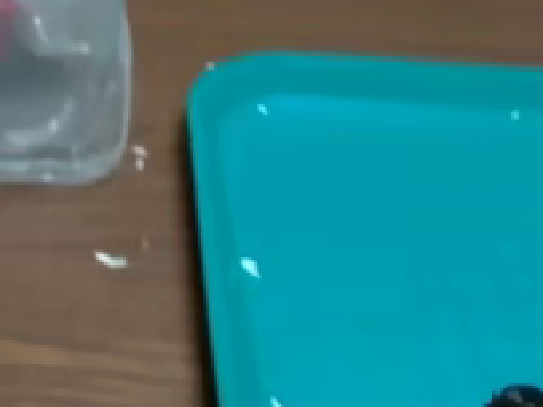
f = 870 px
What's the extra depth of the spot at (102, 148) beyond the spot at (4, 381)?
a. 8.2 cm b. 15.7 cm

a

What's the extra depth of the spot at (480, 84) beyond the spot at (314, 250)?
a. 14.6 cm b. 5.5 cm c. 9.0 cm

c

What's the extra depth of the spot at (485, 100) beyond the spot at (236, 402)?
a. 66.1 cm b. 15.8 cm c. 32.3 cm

b

